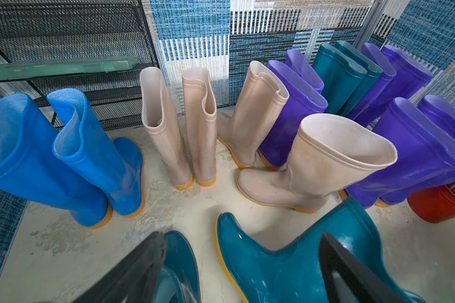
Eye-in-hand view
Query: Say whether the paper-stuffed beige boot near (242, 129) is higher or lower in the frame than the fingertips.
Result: Higher
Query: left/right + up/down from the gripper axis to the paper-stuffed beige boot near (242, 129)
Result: Right by 0.2 centimetres and down by 10.5 centimetres
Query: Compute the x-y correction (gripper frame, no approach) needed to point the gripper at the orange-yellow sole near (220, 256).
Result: Left by 4.6 centimetres and down by 27.7 centimetres
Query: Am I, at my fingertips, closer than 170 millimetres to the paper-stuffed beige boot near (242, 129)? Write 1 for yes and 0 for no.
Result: 0
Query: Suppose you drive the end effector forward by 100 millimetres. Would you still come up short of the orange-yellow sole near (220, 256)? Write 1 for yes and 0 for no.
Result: 1
